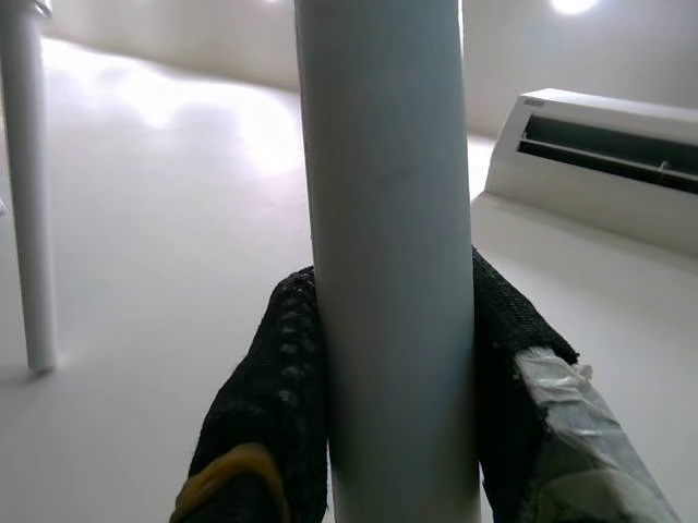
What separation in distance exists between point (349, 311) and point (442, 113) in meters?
0.033

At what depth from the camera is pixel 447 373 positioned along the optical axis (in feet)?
0.223

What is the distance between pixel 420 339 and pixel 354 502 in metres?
0.031

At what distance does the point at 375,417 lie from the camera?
0.068 m

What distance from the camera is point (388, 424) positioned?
0.224 ft

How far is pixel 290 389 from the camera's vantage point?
58 mm

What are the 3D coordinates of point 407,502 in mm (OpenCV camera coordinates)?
(9, 40, 70)

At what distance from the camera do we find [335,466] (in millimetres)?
74

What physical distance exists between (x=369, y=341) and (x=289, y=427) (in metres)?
0.017

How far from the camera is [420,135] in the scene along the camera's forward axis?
64mm

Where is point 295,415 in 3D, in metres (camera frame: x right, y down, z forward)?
(-0.007, 0.021, 0.057)

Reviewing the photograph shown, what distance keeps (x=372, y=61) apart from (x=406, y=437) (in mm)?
56

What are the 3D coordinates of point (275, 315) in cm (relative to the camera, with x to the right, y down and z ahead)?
(-1.2, 0.9, 7.0)

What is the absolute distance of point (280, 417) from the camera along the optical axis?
57 mm

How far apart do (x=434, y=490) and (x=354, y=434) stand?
16 millimetres

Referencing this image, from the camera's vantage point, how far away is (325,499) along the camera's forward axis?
0.064m

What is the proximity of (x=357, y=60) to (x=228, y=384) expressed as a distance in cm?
4.9

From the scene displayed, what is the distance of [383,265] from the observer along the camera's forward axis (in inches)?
2.57
